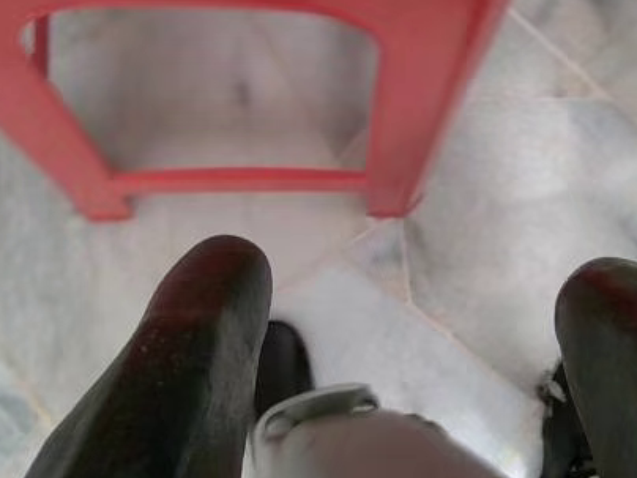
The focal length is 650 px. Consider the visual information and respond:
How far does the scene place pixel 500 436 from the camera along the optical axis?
0.627 metres

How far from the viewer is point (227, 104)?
646 millimetres

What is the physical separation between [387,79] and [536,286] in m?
0.397

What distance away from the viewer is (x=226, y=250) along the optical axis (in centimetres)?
10.0

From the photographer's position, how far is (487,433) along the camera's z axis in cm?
62.7

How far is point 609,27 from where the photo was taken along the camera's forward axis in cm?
68.1

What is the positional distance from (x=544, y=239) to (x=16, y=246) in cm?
52.3

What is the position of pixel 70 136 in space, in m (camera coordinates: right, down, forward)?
(-0.152, -0.063, 0.406)

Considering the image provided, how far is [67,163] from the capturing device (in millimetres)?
450

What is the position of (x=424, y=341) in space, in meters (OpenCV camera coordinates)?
(0.107, 0.103, 0.634)

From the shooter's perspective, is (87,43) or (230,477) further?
(87,43)

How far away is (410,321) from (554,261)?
0.543 ft

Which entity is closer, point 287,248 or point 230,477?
point 230,477

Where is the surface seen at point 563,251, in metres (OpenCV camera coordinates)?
(0.257, 0.013, 0.651)

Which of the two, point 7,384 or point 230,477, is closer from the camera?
point 230,477

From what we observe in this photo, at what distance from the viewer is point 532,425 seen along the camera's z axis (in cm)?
63.0

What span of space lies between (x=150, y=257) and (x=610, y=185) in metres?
0.482

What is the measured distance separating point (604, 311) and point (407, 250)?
557 millimetres

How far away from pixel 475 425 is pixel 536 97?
0.350 meters

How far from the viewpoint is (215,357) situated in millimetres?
70

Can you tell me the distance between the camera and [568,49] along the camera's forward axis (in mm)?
675
